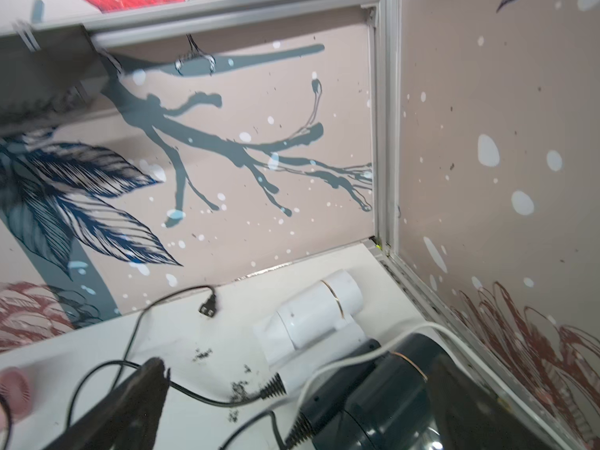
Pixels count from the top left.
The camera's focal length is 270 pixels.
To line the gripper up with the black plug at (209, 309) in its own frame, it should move 6.1 inches to the left and 9.7 inches down.
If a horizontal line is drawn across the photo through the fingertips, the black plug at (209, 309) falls above it.
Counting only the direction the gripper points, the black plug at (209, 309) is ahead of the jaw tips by 11.0 inches.
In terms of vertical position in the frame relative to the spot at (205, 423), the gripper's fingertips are further up.
